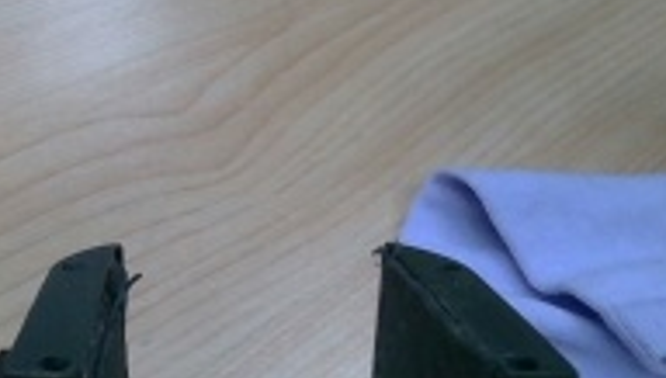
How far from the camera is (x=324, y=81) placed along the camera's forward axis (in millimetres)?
254

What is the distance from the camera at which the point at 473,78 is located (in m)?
0.270

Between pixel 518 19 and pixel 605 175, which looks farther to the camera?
pixel 518 19

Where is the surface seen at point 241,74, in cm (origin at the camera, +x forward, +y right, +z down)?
(24.8, -3.0, -3.7)

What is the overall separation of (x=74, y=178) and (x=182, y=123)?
0.039 meters

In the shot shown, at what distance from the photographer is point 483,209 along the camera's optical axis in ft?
0.731

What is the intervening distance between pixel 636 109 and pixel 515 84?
0.131 feet

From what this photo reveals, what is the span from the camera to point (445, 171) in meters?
0.219

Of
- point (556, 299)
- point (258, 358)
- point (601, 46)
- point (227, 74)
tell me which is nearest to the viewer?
point (258, 358)

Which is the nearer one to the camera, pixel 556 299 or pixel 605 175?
pixel 556 299

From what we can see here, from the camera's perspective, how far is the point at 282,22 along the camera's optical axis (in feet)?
0.888

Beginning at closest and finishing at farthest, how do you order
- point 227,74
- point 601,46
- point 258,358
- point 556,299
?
point 258,358 < point 556,299 < point 227,74 < point 601,46

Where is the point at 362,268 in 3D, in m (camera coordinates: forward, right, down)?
(0.206, 0.007, 0.021)

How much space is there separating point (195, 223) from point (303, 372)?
0.169ft

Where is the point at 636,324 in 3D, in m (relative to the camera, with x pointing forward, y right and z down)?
(0.198, 0.072, 0.033)

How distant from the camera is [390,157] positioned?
0.236 metres

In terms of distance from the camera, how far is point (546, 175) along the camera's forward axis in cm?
22.3

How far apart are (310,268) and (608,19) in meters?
0.172

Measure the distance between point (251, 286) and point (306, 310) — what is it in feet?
0.051

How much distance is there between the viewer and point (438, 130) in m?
0.249

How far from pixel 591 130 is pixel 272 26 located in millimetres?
109

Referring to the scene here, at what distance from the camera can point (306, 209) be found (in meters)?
0.215

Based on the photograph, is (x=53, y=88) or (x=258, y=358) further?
(x=53, y=88)
